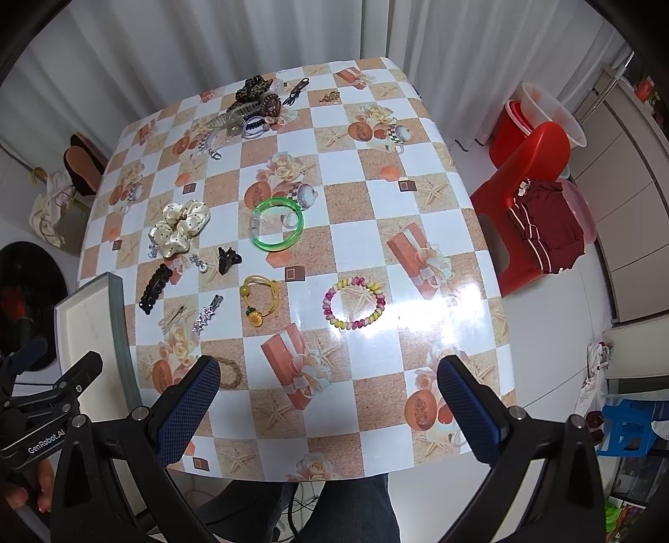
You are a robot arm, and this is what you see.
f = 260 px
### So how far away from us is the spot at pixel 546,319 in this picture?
0.853 metres

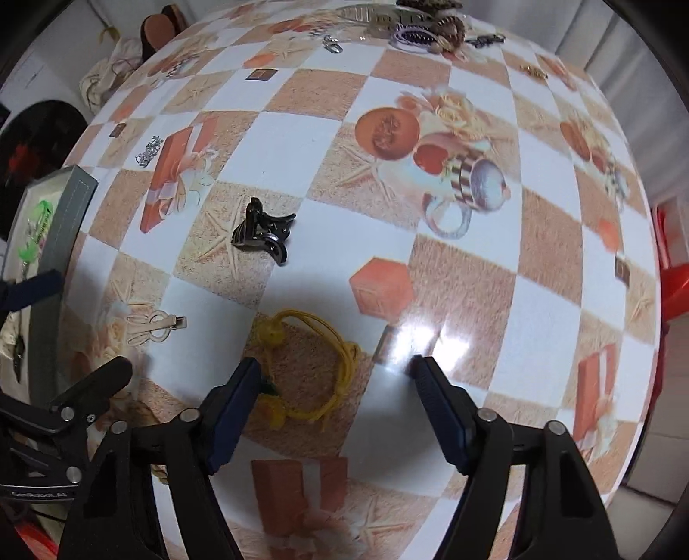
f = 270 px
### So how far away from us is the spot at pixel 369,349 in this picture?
0.126 metres

